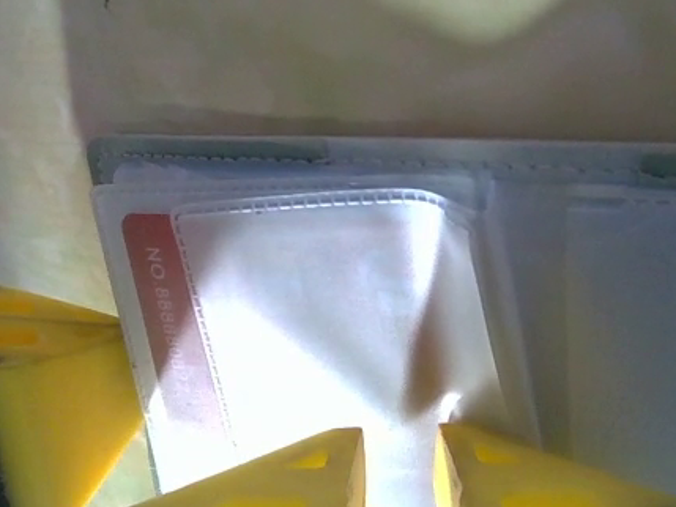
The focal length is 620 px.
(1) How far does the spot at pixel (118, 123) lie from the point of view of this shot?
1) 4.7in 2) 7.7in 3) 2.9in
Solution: 1
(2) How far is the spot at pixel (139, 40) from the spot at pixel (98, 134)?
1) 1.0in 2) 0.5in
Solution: 1
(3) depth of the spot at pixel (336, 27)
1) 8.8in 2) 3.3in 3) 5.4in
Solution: 2
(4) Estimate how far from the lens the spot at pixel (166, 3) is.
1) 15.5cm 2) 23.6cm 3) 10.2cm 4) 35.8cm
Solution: 3
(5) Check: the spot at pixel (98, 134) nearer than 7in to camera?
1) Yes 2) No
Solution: 1
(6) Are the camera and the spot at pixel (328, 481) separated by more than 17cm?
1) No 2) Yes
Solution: 1
